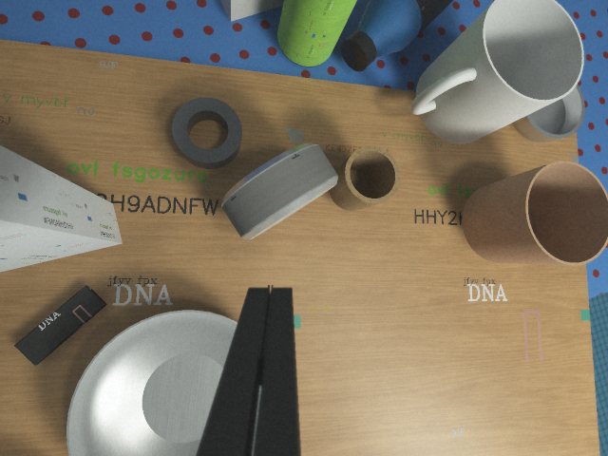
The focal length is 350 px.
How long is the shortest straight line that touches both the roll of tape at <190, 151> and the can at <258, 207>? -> ~3.0 cm.
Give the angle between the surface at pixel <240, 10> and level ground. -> ~90°.
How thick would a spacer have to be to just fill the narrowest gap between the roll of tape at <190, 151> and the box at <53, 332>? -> ~12.2 cm.
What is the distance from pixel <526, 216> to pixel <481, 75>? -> ~11.1 cm.
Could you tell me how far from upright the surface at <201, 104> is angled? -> ~90°.
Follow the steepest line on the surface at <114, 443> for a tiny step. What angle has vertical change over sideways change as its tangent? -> ~29°.
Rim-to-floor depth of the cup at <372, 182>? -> ~4.9 cm.
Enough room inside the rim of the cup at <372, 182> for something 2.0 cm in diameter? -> Yes.
